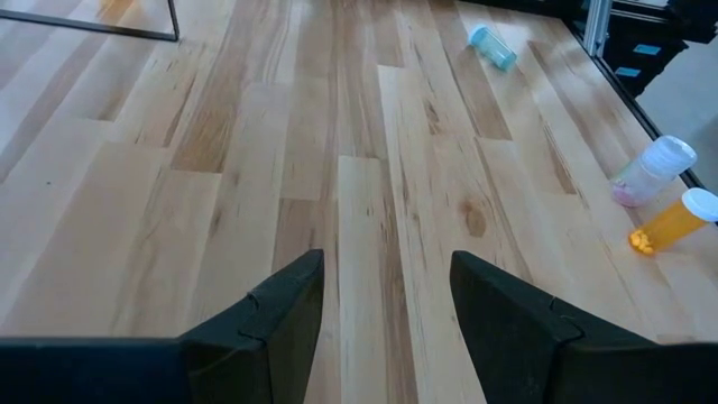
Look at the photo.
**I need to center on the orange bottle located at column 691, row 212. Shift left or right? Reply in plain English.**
The orange bottle located at column 691, row 212 lies to the gripper's right.

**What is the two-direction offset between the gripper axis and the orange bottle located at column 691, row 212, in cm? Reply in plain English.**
The in-plane displacement from the gripper axis to the orange bottle located at column 691, row 212 amounts to 22.9 cm to the right and 3.9 cm down.

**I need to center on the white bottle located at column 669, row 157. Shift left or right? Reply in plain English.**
The white bottle located at column 669, row 157 lies to the gripper's right.

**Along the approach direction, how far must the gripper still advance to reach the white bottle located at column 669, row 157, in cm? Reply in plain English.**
Along the gripper's pointing direction, the white bottle located at column 669, row 157 lies ahead of the fingertips by 19.2 cm.

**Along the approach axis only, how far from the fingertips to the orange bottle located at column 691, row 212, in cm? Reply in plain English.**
Measured along the approach axis, the fingertips are short of the orange bottle located at column 691, row 212 by 14.8 cm.

